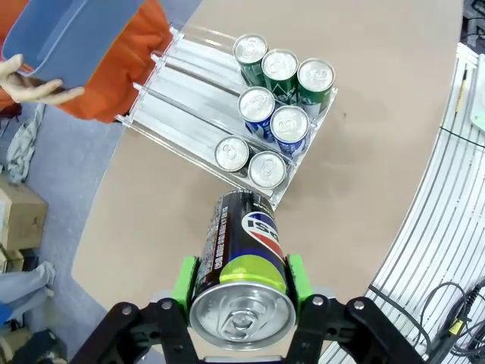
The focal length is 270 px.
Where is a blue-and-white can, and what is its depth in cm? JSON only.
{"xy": [290, 121], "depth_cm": 35.0}
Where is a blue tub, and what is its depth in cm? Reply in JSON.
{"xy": [63, 37], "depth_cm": 24.2}
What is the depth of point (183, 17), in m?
1.595
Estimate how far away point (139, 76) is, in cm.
63.2
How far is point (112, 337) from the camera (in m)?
0.081
